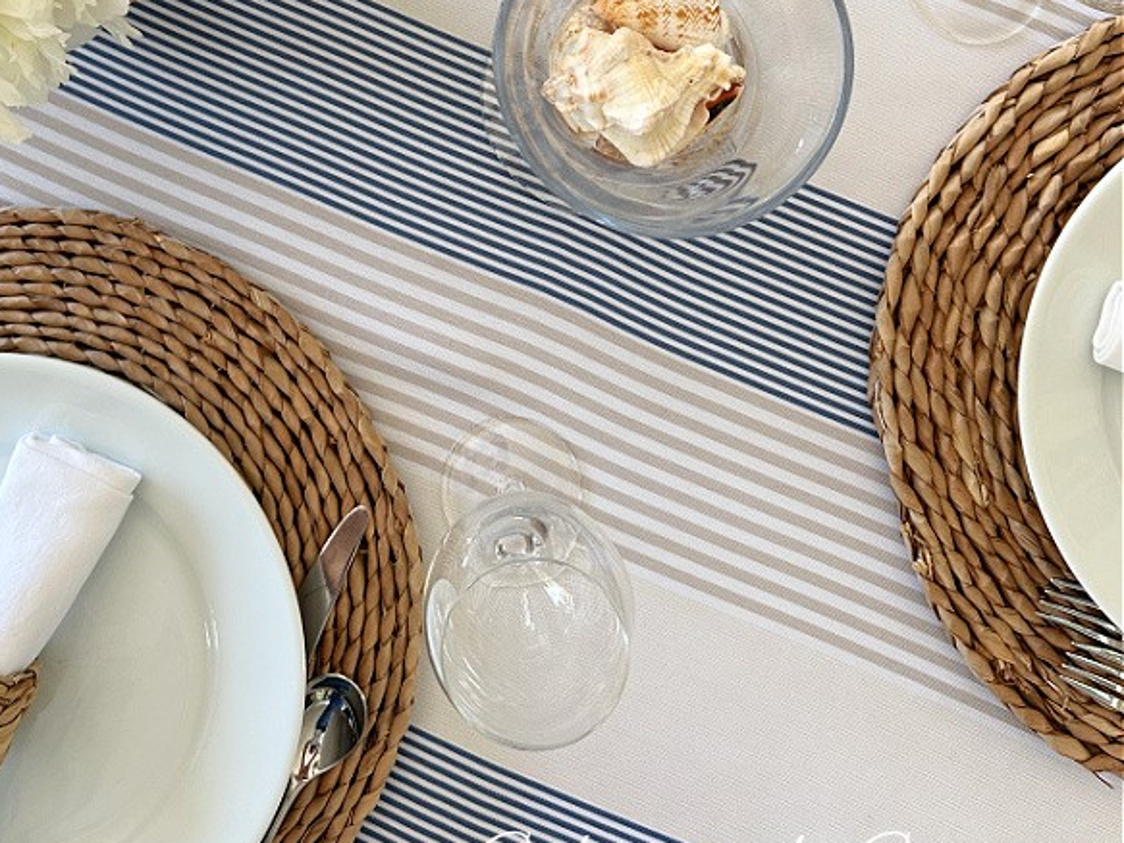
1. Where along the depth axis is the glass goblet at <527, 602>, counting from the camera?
104.6 centimetres
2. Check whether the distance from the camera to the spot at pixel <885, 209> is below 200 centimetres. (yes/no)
yes
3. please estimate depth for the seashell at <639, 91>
95.0 centimetres
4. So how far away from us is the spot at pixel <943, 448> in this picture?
102.1 centimetres
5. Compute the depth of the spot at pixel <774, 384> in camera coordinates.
104.6 centimetres
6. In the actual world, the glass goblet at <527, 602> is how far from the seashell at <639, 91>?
25.7 centimetres
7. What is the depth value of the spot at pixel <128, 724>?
100.3 centimetres
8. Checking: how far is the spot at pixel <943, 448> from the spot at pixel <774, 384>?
8.1 centimetres
